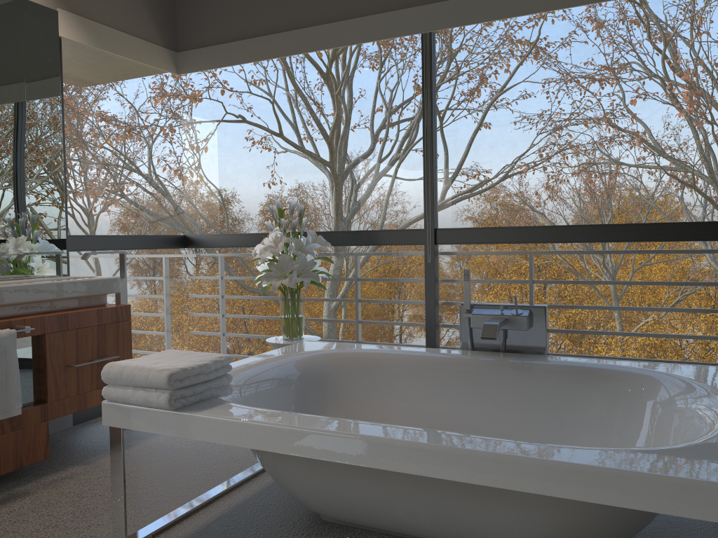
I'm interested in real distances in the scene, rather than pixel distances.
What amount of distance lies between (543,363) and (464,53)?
146 inches

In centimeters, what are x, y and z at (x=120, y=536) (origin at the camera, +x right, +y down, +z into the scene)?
(-79, 91, 207)

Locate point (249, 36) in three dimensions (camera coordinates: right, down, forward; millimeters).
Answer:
(-708, -1464, 4011)

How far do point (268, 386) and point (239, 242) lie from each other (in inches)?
67.8

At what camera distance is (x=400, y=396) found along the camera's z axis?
2.78 meters

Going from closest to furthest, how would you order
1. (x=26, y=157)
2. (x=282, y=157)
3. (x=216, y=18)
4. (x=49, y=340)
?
(x=49, y=340) → (x=26, y=157) → (x=216, y=18) → (x=282, y=157)

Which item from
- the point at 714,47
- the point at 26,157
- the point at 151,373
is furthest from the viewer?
the point at 714,47

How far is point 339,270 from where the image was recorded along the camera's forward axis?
55.7 ft

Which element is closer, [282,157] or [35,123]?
[35,123]

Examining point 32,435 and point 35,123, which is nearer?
point 32,435

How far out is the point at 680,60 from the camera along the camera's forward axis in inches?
435

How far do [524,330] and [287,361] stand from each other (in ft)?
3.50

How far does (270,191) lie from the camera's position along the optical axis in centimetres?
624

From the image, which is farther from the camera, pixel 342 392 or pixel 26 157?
pixel 26 157

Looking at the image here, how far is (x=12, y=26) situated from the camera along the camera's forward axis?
3.15 m

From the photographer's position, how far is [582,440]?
240 centimetres

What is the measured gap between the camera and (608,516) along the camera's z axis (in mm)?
1692

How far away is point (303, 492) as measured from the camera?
83.0 inches

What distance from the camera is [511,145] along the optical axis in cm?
512

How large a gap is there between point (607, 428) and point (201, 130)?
5.72m

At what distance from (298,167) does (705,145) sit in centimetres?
922

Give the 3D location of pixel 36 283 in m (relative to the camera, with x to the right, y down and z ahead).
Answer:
(-1.48, 0.09, 2.85)

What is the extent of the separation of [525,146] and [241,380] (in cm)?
347
